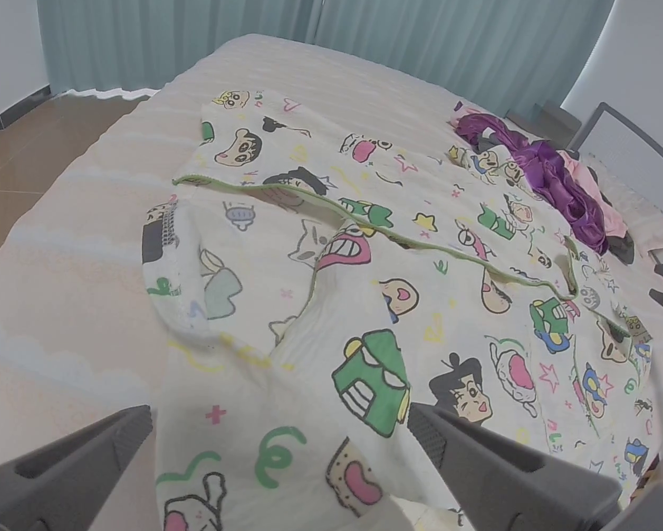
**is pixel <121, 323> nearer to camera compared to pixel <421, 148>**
Yes.

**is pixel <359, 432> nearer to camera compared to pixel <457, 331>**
Yes.

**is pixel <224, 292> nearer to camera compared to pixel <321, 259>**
Yes.

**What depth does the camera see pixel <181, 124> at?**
Pixel <181, 124> sits about 0.248m away.

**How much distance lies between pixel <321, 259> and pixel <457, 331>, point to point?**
About 0.093m apart.

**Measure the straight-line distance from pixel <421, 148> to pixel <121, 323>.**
That's roughly 0.408m.

